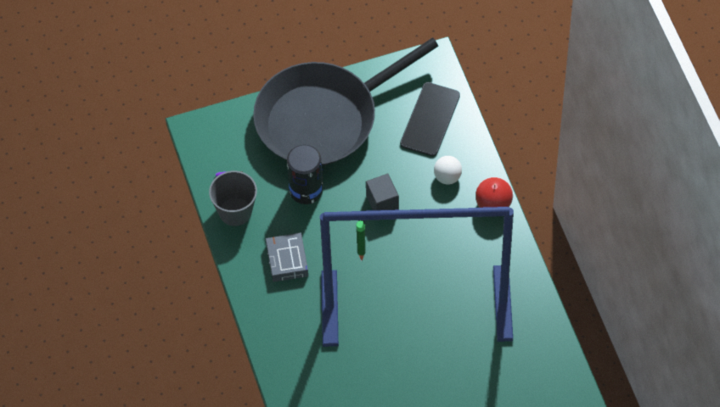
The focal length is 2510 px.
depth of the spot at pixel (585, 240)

18.5 feet.

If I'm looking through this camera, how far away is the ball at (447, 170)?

15.9 feet.

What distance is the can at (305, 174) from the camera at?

15.7 feet.

